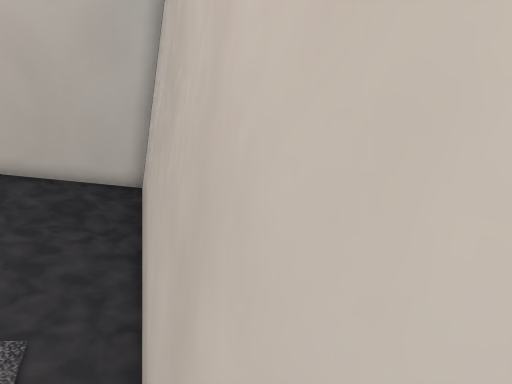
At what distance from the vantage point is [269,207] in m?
0.165

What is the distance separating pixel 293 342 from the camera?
0.132 meters

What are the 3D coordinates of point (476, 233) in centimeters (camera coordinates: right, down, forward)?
(3.2, 0.6, 6.9)

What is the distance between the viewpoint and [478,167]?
7.0 cm

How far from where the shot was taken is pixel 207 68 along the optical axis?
335 mm

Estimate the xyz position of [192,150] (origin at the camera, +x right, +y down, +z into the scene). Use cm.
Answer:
(-4.9, -3.2, 36.8)

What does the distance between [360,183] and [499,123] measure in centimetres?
4.0

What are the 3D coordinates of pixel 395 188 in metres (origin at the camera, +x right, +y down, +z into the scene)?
(0.027, -0.001, 0.090)

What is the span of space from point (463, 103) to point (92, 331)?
0.697 meters

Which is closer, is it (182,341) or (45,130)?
(182,341)

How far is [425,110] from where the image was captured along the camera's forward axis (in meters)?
0.083

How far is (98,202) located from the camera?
106.6 cm

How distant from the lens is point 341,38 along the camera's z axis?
12.1 cm

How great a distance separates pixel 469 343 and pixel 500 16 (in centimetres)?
4.7

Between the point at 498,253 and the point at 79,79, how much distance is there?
110.6 cm

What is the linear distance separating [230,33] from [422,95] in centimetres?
19.9

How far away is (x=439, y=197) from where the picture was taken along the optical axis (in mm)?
78

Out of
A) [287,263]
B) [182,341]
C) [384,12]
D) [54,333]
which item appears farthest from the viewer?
[54,333]

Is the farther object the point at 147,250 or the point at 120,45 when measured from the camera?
the point at 120,45

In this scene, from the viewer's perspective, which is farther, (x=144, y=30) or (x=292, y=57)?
(x=144, y=30)

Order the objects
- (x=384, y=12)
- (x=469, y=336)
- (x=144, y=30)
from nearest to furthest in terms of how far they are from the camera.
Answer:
(x=469, y=336), (x=384, y=12), (x=144, y=30)

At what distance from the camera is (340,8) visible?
123 millimetres

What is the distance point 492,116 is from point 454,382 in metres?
0.039
